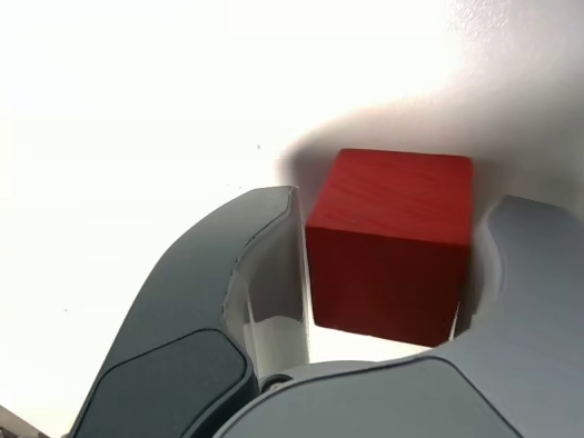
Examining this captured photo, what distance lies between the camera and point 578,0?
0.319ft

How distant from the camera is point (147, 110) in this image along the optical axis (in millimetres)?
152

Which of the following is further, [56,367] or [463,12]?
[56,367]

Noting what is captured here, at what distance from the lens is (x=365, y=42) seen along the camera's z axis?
11.6 cm

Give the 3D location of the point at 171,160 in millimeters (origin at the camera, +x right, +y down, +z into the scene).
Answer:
(-45, -22, 163)

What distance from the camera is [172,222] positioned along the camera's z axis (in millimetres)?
185

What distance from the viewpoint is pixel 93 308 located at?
0.252m

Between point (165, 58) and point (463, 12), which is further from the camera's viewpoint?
point (165, 58)

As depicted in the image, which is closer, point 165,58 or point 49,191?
point 165,58

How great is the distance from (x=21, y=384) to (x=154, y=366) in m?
0.395

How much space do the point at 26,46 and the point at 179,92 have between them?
5.8 cm

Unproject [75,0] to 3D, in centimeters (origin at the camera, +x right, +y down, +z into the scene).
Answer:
(-6.7, -6.7, 13.4)

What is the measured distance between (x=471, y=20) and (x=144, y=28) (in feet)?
0.306

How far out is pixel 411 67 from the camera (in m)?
0.117

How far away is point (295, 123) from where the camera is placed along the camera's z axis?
0.138 metres

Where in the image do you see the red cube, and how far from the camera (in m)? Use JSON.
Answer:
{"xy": [392, 242], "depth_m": 0.101}

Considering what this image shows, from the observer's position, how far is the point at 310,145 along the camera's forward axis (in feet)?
0.462

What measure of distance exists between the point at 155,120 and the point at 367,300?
3.83 inches
